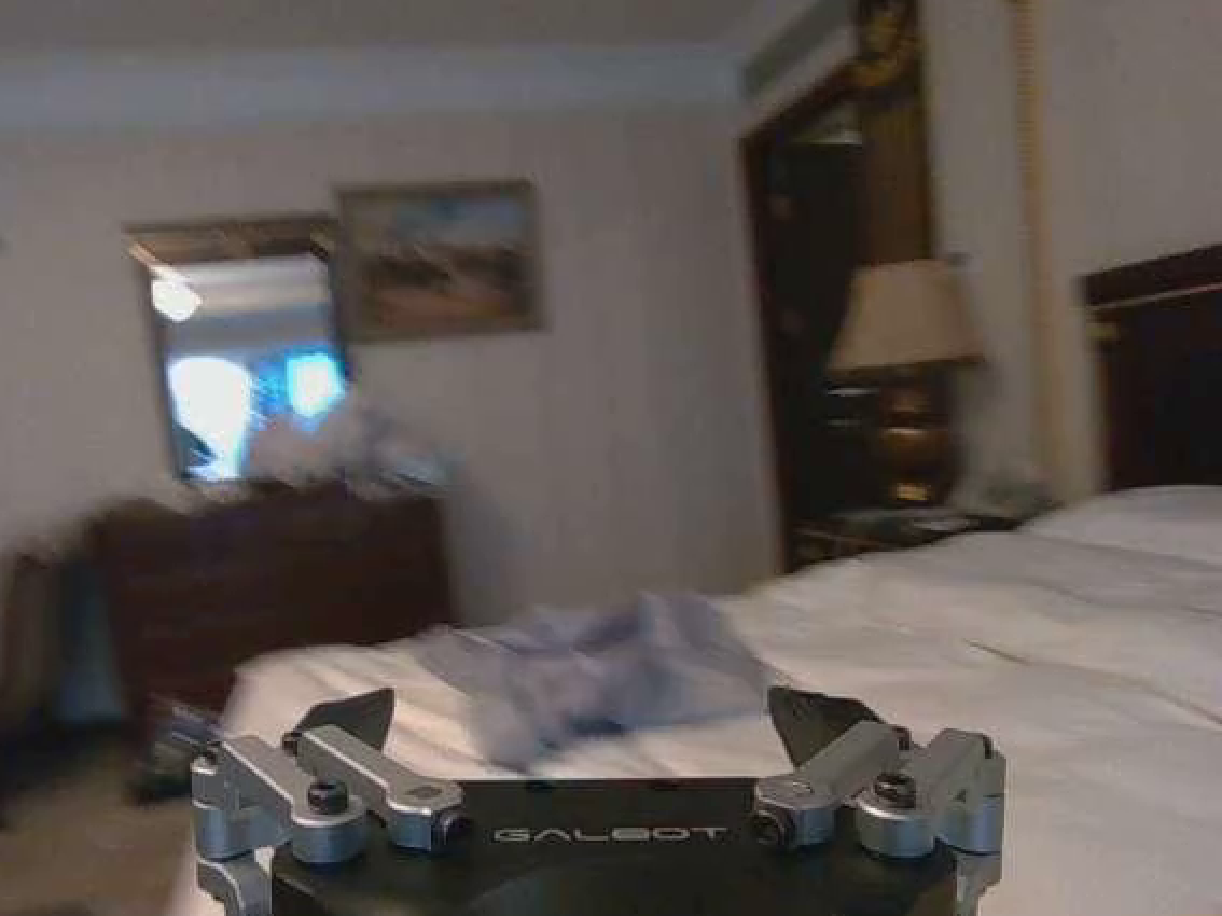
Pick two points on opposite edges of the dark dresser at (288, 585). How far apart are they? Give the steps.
Actual size ≈ 114.0 cm
Opposite edges: (111, 626), (445, 550)
Size in pixels = √((445 - 111)² + (626 - 550)²) = 343 px
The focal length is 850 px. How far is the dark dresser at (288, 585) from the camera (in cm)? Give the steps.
Distance from the camera = focal length · actual size / size in pixels = 850 · 114.0 / 343 = 282.5 cm
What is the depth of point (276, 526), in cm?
290.5
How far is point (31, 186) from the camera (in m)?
3.08
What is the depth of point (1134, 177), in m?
2.02
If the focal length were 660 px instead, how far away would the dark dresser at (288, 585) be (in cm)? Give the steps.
Distance from the camera = focal length · actual size / size in pixels = 660 · 114.0 / 343 = 219.4 cm
